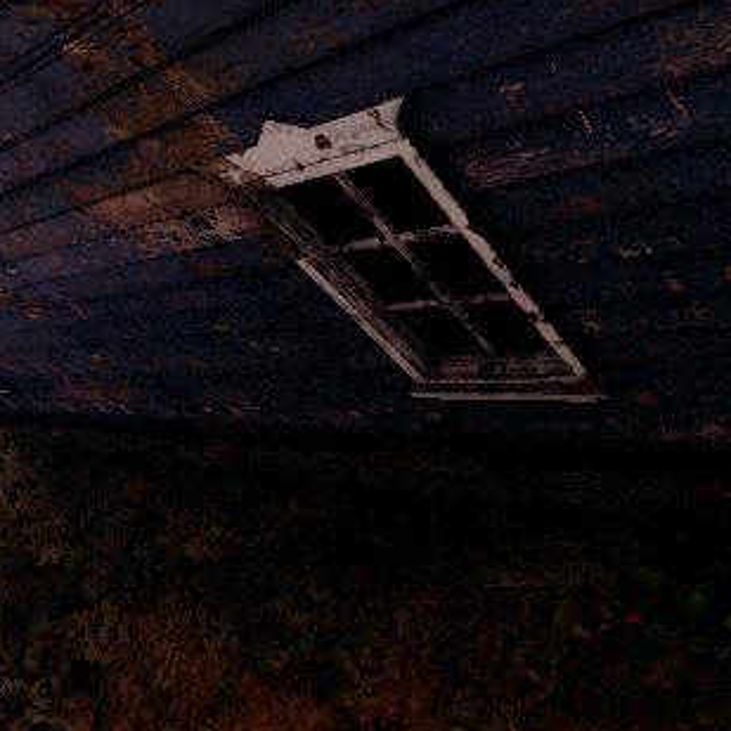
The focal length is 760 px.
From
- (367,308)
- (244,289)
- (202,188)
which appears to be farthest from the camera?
(244,289)

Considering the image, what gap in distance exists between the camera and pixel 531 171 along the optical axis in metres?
2.31

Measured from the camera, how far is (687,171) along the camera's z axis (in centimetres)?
211

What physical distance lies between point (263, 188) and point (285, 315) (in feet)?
3.53

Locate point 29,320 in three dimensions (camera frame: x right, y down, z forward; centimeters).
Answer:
(-243, -36, 543)

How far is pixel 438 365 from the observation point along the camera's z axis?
147 inches

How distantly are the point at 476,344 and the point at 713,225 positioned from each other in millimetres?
1562

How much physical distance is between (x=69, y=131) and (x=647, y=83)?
7.60 feet

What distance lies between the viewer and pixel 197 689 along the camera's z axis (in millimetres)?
6470

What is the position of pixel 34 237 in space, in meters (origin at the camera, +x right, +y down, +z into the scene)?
(-1.85, -0.73, 4.15)

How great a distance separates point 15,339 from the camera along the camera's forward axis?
5978 mm

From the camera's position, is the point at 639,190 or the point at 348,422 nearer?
the point at 639,190

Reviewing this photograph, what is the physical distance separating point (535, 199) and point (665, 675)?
118 inches

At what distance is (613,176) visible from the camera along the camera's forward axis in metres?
2.23

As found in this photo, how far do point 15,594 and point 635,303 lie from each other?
8.36 metres

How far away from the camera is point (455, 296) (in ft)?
10.6

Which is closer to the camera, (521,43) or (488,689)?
(521,43)

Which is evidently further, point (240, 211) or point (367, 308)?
point (367, 308)

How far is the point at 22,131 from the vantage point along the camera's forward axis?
319 cm

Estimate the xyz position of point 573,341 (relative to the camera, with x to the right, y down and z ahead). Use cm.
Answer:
(85, -12, 310)

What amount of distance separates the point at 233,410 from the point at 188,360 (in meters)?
0.68

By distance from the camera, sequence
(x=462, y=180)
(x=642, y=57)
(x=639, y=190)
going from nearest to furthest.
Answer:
(x=642, y=57), (x=639, y=190), (x=462, y=180)

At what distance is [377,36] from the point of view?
2.07 metres
